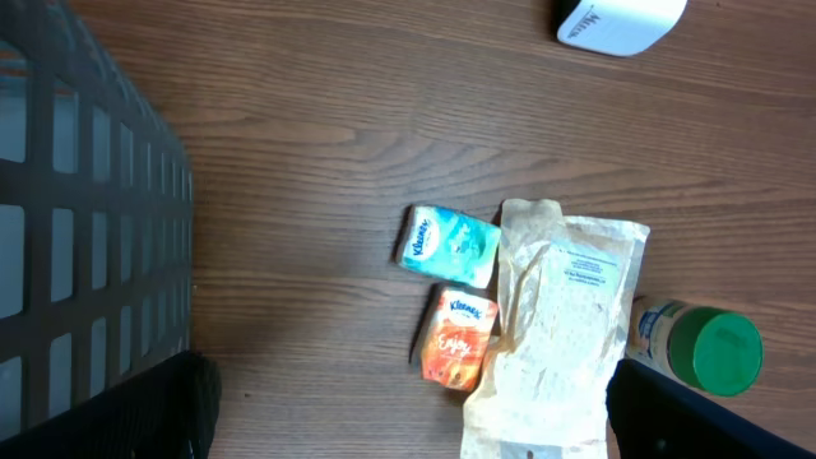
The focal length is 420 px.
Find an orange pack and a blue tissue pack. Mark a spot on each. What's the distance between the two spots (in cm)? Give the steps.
Orange pack: at (454, 338), depth ≈ 33.2 cm
Blue tissue pack: at (449, 244), depth ≈ 32.7 cm
Difference across the image ≈ 7.6 cm
Depth difference = 33.2 - 32.7 = 0.5 cm
Straight-line distance = √(difference across the image² + depth difference²) = √(7.6² + 0.5²) = 7.6 cm
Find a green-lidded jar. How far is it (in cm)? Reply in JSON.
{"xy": [695, 342], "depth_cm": 31.2}
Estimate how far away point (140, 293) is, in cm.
18.8
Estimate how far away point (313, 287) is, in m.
0.335
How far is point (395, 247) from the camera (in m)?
0.348
